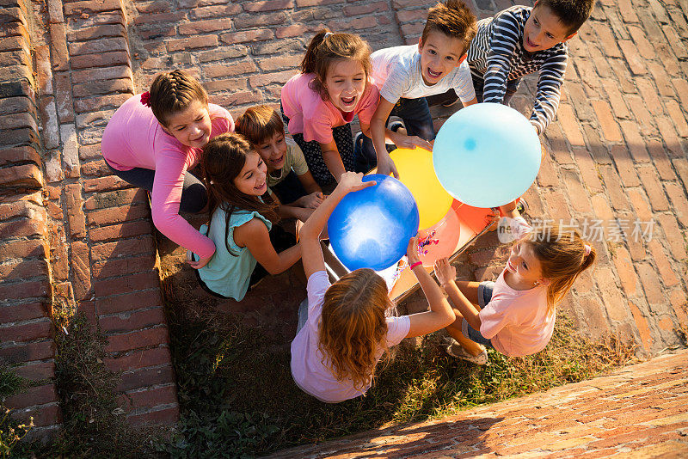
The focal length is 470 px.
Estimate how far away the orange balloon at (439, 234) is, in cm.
267.6
